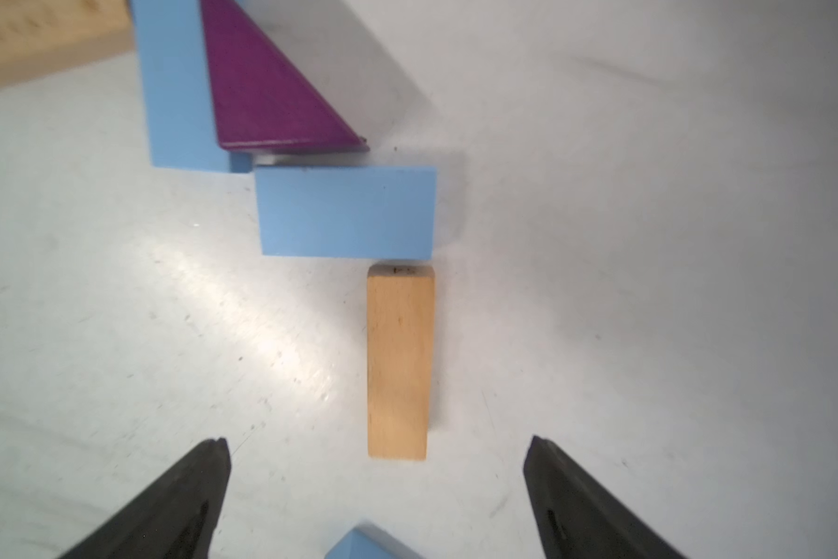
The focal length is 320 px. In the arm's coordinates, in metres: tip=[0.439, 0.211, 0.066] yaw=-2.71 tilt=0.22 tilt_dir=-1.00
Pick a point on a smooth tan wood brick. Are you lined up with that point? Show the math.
Smooth tan wood brick: pixel (399, 361)
Where the gripper would land: (384, 402)
Gap right in the picture ≈ 0.006 m
Gap up in the picture ≈ 0.017 m
Picture right, in the arm's axes = (cos(yaw), sin(yaw)) = (cos(-2.71), sin(-2.71)) = (-0.908, -0.418)
Picture up, in the arm's axes = (-sin(yaw), cos(yaw)) = (0.418, -0.908)
Move = gap right × picture right + gap up × picture up = 0.006 × (-0.908, -0.418) + 0.017 × (0.418, -0.908) = (0.002, -0.018) m
Target = tip + move = (0.439, 0.211) + (0.002, -0.018) = (0.441, 0.193) m
Distance to move = √(0.002² + (-0.018)²) = 0.018 m
Lined up (within 0.02 m)? 0.018 < 0.02, so yes
